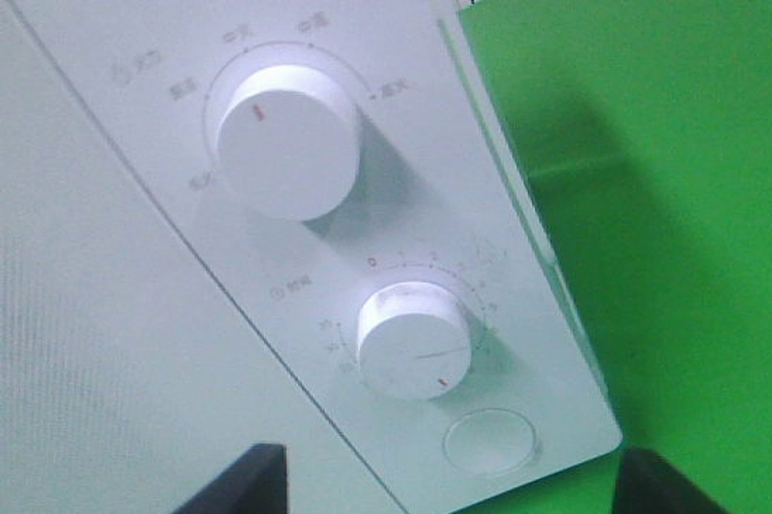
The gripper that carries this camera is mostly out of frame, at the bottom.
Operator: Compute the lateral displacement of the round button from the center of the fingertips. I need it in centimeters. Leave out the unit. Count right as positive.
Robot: 1.7
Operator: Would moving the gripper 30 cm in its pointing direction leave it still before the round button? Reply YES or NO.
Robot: NO.
